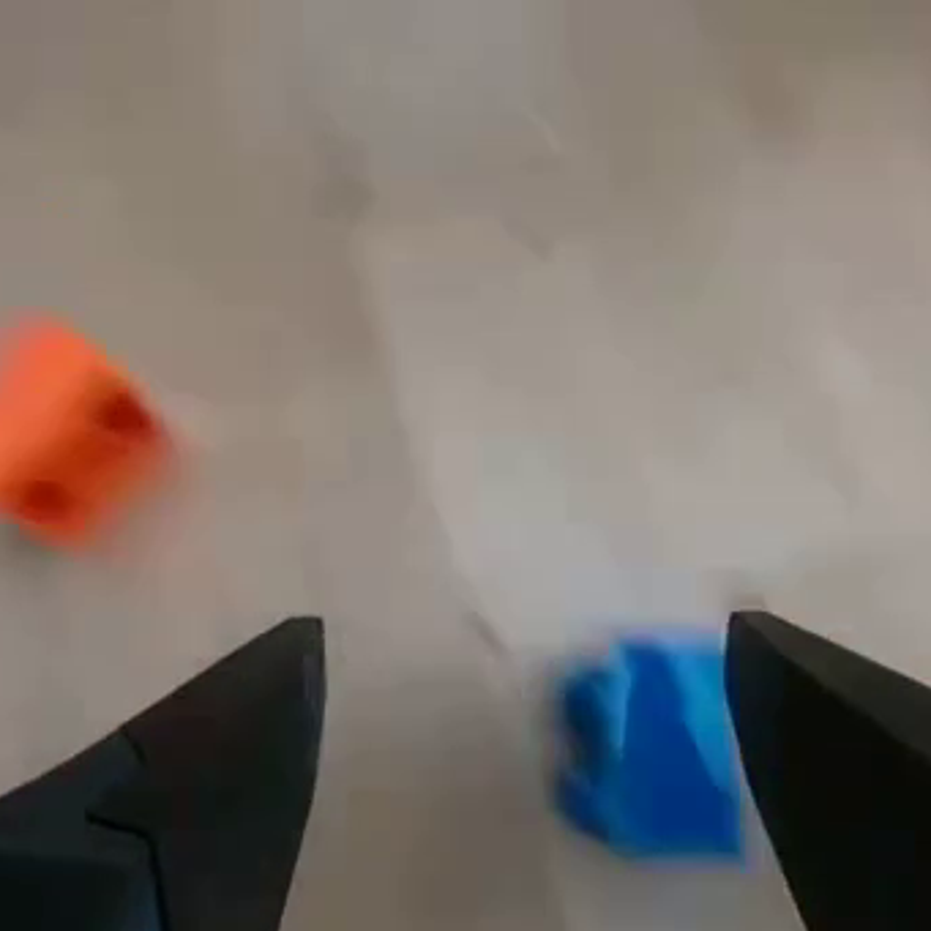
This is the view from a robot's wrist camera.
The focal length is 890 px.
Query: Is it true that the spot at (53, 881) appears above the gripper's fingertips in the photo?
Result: no
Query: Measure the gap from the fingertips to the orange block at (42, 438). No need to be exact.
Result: 3 in
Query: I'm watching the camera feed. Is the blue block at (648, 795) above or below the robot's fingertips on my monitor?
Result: below
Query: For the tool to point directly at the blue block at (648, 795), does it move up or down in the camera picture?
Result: down
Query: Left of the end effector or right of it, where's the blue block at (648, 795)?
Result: right
